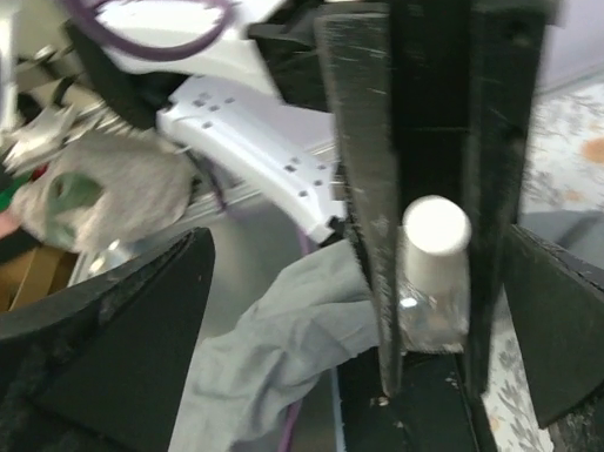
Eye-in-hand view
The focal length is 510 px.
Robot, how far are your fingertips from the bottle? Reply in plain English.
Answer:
Distance is 30 mm.
